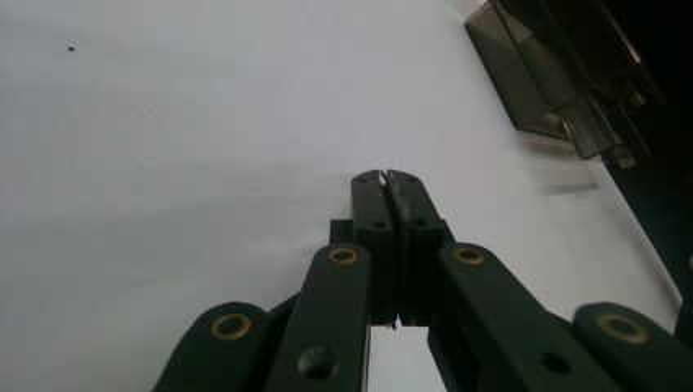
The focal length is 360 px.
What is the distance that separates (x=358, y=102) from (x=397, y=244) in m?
0.12

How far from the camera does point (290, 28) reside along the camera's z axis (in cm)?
17.8

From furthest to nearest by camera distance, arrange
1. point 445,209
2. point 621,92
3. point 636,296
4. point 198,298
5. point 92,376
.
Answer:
1. point 636,296
2. point 621,92
3. point 445,209
4. point 198,298
5. point 92,376

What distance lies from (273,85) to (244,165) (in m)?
0.05

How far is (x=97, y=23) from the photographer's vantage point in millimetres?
111

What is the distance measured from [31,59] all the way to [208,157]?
0.166ft

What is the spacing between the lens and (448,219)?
198mm

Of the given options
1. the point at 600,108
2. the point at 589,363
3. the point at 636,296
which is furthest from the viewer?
the point at 636,296

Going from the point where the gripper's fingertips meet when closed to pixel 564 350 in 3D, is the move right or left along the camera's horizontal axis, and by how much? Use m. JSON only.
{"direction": "right", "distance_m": 0.021}

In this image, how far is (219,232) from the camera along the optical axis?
0.11m

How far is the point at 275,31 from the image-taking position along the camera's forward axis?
0.17 metres

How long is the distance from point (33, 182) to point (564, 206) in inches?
15.70

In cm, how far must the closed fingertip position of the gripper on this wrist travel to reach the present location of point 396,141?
9.3

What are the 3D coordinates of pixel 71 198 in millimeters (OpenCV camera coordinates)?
(-68, 1, 87)

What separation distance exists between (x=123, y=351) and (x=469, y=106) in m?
0.29

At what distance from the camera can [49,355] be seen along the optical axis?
2.86 inches

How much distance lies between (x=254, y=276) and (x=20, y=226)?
0.06 m

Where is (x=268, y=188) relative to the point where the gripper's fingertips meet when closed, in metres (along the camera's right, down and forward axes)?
(-0.038, -0.005, 0.016)

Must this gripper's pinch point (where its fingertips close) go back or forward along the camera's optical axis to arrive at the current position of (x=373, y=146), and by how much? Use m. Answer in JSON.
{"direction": "forward", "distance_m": 0.070}

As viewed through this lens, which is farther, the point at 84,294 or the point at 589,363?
the point at 84,294

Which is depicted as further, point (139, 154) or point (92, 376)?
point (139, 154)

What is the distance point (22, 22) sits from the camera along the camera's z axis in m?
0.10

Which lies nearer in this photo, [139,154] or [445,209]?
[139,154]

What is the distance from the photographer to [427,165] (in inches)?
8.19

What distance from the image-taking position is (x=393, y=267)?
8.5 cm

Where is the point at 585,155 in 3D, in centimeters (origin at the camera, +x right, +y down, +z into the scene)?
(21.1, -3.6, 31.1)

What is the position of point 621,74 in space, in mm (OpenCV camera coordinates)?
(226, -100, 289)
